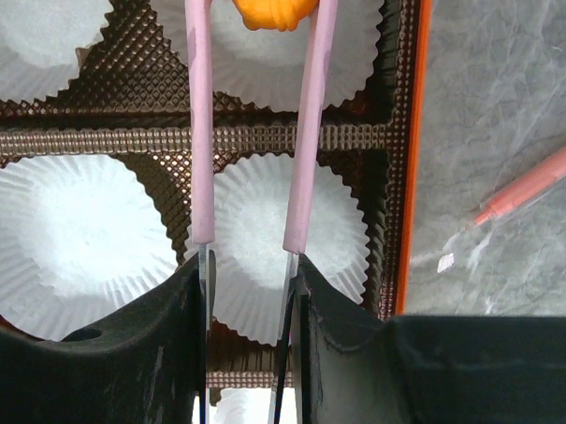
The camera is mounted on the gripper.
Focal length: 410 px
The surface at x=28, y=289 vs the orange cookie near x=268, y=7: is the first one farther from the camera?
Yes
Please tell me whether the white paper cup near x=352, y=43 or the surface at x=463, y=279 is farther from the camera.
Between the white paper cup near x=352, y=43 and the surface at x=463, y=279, the greater distance from the camera belongs to the surface at x=463, y=279.
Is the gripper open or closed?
It is open.
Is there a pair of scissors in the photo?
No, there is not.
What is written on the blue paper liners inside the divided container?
The paper liners are white rather than blue, and no writing is visible on them.
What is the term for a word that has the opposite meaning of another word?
Such a word is called an antonym.
